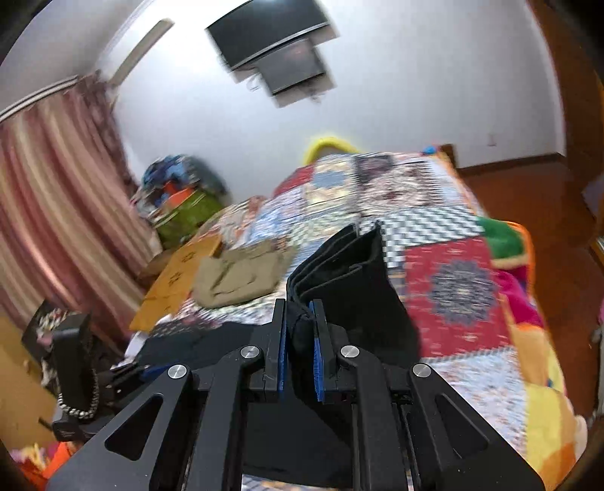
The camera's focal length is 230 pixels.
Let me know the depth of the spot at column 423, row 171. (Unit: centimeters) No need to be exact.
Around 53 cm
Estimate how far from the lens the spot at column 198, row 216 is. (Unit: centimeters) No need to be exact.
Around 167 cm
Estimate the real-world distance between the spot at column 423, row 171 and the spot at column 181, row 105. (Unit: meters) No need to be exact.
Around 1.81 m
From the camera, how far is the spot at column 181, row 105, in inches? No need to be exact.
Around 57 in
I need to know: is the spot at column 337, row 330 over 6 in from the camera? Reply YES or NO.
NO
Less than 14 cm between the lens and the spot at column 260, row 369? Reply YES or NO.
YES
